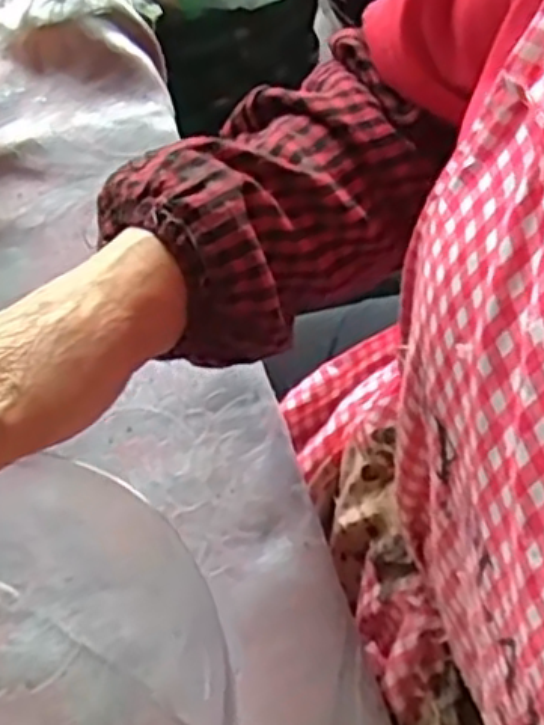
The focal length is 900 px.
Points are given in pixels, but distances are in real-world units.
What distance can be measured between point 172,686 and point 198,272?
18.3 centimetres

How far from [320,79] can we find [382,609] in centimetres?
23.4

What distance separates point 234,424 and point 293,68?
0.751 m

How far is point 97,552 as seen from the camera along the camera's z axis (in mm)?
416

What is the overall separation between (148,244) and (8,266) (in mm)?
192

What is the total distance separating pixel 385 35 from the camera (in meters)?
0.353

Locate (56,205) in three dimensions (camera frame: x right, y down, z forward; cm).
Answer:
(-11.8, -8.5, 47.9)

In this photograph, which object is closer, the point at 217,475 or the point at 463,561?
the point at 463,561

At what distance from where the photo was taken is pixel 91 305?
283mm

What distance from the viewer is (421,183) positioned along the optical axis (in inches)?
14.50

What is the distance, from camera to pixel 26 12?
516 mm

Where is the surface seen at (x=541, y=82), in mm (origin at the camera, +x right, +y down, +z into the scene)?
(73, -75, 238)

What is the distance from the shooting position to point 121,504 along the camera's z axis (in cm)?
42.1

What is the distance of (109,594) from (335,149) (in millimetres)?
213

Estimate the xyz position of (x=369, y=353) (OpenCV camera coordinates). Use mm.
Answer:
(52, -7, 500)

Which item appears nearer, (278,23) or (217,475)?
(217,475)

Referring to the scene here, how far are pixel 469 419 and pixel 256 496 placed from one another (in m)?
0.181

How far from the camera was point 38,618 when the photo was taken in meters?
0.405

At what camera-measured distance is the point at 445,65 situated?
341 millimetres

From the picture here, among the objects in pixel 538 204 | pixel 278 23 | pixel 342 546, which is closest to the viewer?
pixel 538 204

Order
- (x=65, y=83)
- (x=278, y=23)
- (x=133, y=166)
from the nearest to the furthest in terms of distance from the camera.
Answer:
(x=133, y=166) → (x=65, y=83) → (x=278, y=23)

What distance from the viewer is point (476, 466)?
0.854 ft

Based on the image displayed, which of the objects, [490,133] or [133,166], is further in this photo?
[133,166]
